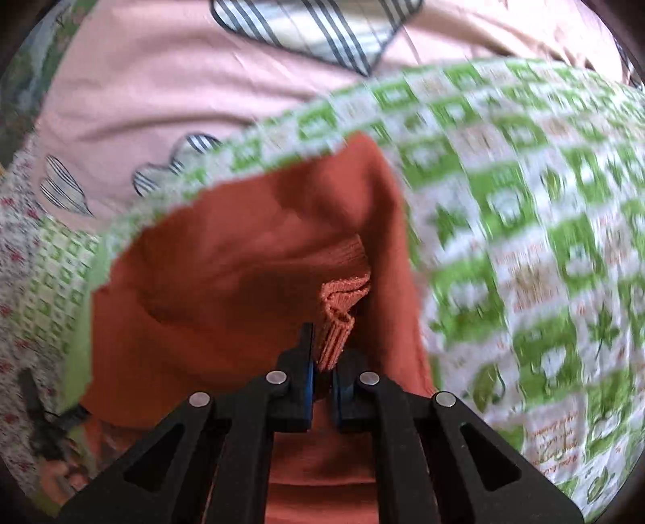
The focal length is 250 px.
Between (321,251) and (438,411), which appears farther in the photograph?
(321,251)

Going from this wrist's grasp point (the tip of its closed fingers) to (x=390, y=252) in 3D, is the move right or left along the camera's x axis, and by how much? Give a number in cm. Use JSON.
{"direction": "right", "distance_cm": 3.6}

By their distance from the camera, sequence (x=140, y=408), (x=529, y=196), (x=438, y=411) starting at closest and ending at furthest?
(x=438, y=411) → (x=529, y=196) → (x=140, y=408)

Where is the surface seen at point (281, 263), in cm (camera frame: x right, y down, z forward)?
(-2.9, -0.3, 17.6)

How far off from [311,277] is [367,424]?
104 millimetres

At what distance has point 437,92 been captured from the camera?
16.6 centimetres

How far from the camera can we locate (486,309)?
11.0 centimetres

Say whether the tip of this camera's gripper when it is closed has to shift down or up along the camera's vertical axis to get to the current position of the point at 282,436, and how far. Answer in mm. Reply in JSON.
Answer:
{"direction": "down", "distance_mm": 61}

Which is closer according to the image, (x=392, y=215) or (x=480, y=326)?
(x=480, y=326)

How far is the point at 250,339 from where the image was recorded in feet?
0.511

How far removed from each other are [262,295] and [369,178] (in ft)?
0.353

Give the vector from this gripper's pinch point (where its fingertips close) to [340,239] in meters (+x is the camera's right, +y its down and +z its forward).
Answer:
(0.012, -0.055, 0.034)

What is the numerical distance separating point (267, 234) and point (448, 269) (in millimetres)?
134

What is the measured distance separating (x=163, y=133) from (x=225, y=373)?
31.0cm

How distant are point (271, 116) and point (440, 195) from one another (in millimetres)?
215

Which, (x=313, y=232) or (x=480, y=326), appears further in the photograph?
(x=313, y=232)

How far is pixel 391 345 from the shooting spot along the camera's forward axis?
0.371 feet

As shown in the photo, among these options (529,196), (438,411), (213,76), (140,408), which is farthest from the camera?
(213,76)

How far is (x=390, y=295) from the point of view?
0.406 ft

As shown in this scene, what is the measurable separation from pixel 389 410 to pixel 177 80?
34.6cm

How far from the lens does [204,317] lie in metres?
0.186

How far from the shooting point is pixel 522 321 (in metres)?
0.096

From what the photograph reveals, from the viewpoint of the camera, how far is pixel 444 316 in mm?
122

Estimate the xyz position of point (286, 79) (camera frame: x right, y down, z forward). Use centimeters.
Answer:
(-3.9, -20.9, 21.6)

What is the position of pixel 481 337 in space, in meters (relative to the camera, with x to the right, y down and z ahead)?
(0.084, 0.037, 0.107)

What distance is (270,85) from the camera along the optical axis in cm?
22.1

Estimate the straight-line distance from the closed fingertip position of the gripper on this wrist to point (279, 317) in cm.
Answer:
3.9
